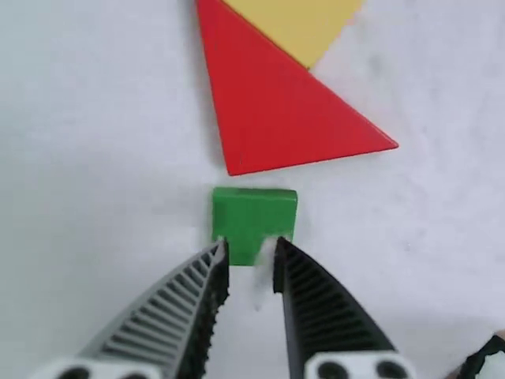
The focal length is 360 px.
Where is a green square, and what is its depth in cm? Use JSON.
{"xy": [248, 215], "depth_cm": 14.9}
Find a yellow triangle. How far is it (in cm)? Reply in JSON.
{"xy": [302, 27], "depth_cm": 11.6}
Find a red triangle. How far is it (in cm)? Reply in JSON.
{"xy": [281, 120], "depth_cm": 12.9}
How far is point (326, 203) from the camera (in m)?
0.15
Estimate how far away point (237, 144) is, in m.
0.13
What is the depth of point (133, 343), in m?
0.09
